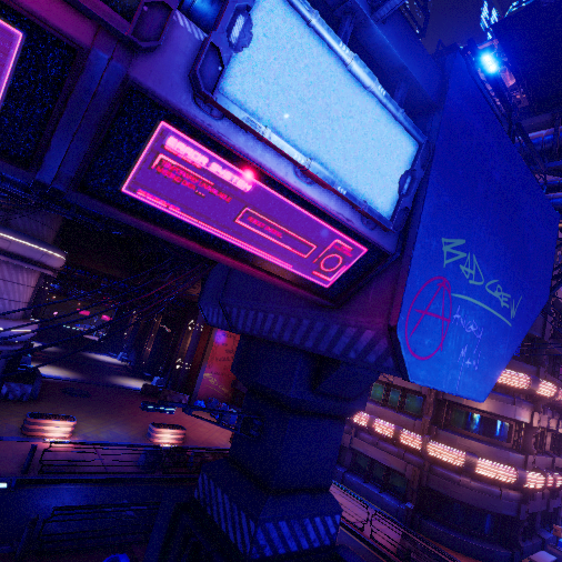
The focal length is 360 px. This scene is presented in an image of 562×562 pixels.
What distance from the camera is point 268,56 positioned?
3898 mm

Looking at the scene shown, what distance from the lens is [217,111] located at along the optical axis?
12.9 feet

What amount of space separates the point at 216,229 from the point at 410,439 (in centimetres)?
1988

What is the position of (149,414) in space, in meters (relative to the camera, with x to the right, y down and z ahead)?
(-9.68, 9.83, 26.17)

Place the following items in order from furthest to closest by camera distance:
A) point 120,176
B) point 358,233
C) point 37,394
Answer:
point 37,394, point 358,233, point 120,176

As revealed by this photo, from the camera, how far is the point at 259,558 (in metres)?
7.88

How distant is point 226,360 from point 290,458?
2689 cm

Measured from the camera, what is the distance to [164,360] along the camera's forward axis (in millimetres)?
39195

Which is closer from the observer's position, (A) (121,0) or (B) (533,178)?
(A) (121,0)

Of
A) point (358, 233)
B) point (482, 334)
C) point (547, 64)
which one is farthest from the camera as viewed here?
point (547, 64)

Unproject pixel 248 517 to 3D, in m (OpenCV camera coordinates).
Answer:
(-0.74, 5.31, 8.05)

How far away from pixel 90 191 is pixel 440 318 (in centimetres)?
601

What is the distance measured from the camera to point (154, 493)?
15.6 m

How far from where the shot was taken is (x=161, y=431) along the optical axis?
21138 mm

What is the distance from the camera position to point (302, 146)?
439 centimetres

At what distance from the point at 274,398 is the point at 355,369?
2.16 m

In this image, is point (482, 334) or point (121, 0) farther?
point (482, 334)

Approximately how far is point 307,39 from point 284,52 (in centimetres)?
38

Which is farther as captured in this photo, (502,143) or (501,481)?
(501,481)

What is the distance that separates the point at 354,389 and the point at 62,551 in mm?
9670

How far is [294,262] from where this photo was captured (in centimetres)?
579

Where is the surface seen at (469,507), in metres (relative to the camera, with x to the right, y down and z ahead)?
(9.79, 11.76, 18.65)

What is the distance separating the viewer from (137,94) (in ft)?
11.7
